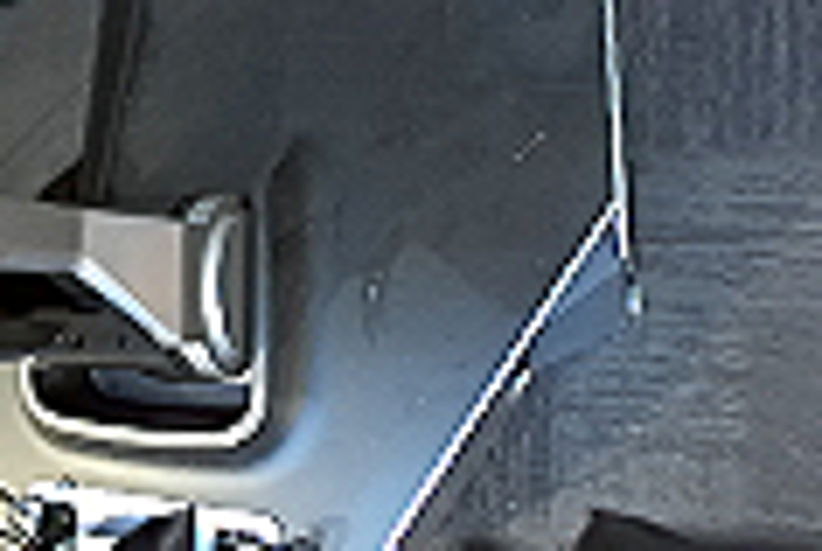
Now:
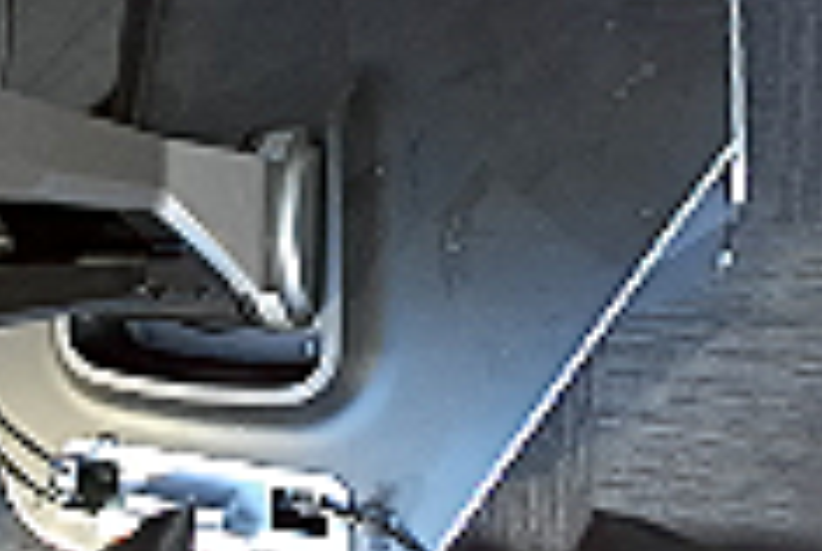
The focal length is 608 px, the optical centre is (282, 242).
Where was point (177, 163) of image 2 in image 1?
[94, 231]
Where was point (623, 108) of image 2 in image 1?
[519, 170]
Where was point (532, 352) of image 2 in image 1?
[443, 395]
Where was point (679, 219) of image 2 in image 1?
[567, 276]
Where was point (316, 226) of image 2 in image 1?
[244, 281]
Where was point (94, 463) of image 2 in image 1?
[52, 505]
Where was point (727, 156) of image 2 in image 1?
[609, 216]
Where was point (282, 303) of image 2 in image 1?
[207, 352]
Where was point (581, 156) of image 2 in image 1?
[483, 215]
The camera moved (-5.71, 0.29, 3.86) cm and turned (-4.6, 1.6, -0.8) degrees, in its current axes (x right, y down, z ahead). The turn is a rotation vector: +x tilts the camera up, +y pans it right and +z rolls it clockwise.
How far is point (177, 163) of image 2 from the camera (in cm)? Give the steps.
Same point in image 1: (94, 231)
Lens distortion: small
With the camera's turn undone = (94, 231) rotated by (4.6, -1.6, 0.8) degrees = (75, 179)
Shift in x = 75 - 177 = -102 px
Pixels from centre = 75 - 282 = -207 px
Depth = (focal length * move right - pixels from centre * move ahead) / shift = (608 * (-5.71) - (-207) * 3.86) / (-102) = (-3471.68 - (-799.02)) / (-102) = -2672.66 / (-102) = 26.2 cm
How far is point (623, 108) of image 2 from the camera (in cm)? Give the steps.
Same point in image 1: (519, 170)
Lens distortion: small
With the camera's turn undone = (519, 170) rotated by (4.6, -1.6, 0.8) degrees = (504, 124)
Shift in x = 504 - 623 = -119 px
Pixels from centre = 504 - 282 = 222 px
Depth = (focal length * move right - pixels from centre * move ahead) / shift = (608 * (-5.71) - 222 * 3.86) / (-119) = (-3471.68 - 856.92) / (-119) = -4328.6 / (-119) = 36.4 cm
